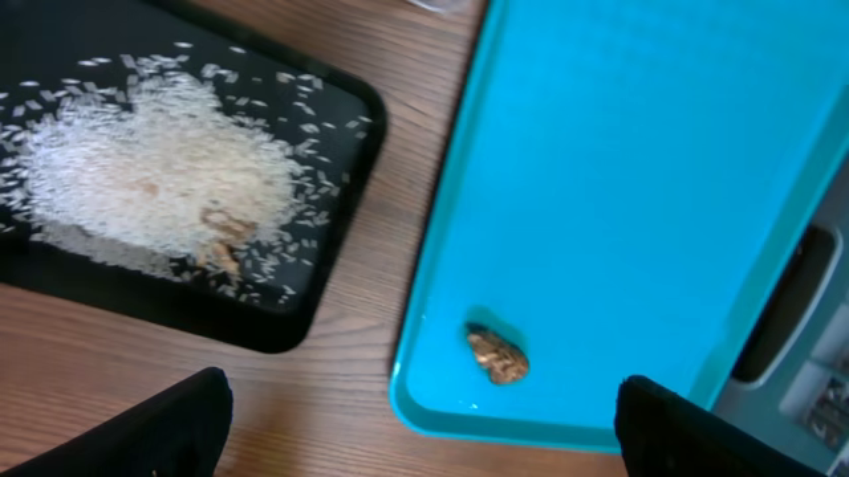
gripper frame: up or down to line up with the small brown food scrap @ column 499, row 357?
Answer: down
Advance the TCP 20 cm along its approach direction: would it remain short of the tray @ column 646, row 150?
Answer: yes
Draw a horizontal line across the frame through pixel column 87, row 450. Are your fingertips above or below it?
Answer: above
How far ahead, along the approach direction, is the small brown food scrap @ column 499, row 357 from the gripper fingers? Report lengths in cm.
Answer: 18.2 cm
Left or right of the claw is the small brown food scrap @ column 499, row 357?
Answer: right
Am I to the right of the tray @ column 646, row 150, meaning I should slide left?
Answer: no
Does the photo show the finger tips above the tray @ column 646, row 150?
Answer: no
